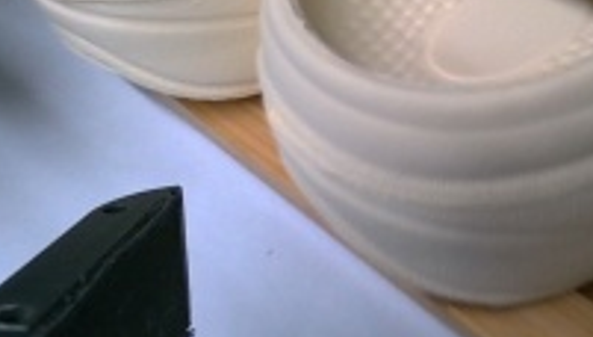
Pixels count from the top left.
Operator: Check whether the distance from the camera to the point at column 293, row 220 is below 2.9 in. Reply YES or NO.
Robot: NO
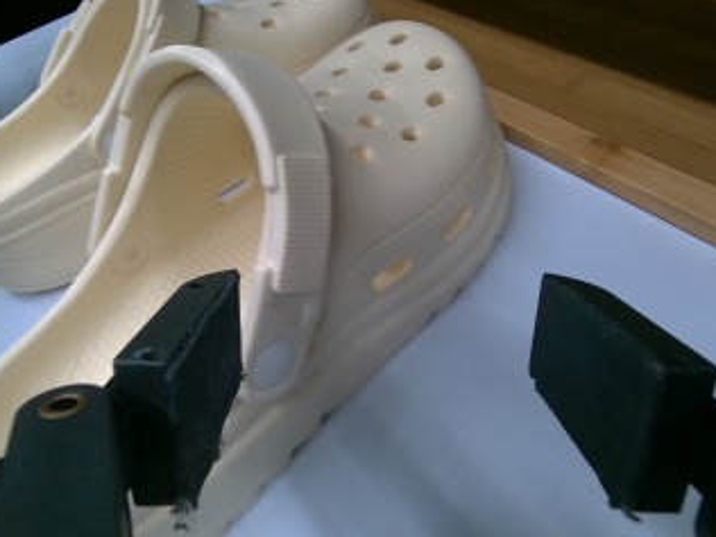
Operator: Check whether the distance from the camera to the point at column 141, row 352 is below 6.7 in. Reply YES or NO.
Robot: YES
